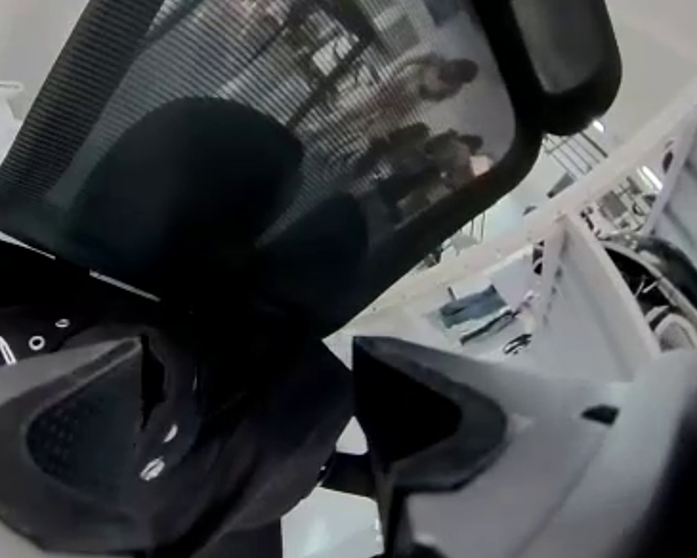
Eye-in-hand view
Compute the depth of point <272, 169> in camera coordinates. 242mm
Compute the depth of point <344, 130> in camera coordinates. 253mm
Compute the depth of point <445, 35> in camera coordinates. 231mm
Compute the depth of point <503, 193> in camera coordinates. 456mm
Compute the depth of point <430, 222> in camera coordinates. 430mm
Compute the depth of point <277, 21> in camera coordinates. 153mm
